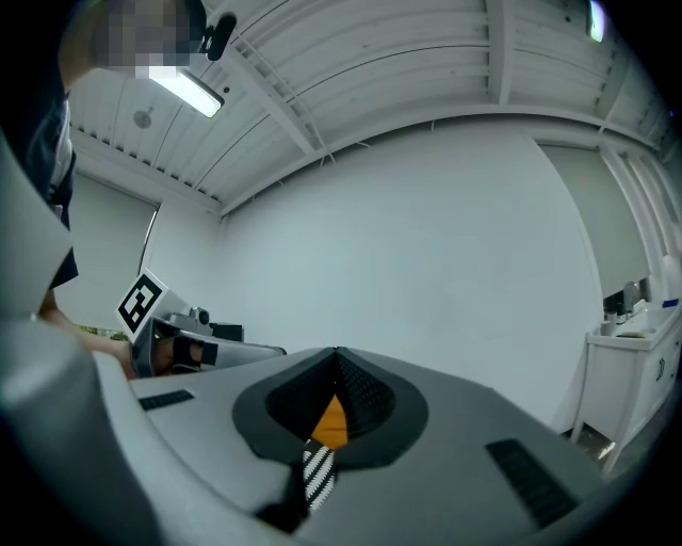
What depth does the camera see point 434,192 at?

The depth is 98.3 centimetres.

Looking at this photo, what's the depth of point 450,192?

Looks like 93.0 centimetres.

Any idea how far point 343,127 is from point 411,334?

About 182.9 centimetres apart.

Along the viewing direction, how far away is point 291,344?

Around 125.1 centimetres.

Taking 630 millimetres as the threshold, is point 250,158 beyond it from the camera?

Yes

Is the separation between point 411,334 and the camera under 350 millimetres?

No

